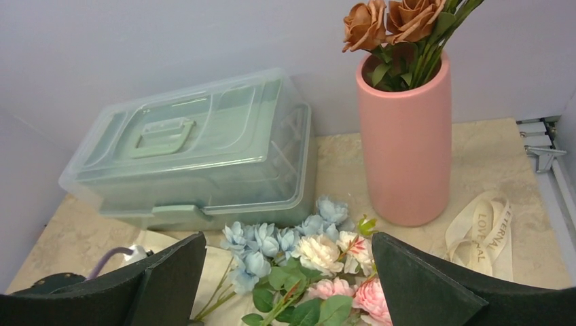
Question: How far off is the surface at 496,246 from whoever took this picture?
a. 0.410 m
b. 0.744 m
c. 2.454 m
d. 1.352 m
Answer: a. 0.410 m

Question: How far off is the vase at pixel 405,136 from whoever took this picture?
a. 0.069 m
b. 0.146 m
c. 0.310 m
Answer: c. 0.310 m

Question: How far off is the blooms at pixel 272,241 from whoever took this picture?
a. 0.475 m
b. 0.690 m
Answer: a. 0.475 m

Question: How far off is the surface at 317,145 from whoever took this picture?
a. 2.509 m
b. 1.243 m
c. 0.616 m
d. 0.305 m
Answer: c. 0.616 m

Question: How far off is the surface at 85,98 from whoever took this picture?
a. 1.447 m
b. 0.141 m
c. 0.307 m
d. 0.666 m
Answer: d. 0.666 m

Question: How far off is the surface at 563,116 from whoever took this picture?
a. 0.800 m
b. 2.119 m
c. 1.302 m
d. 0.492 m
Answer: d. 0.492 m

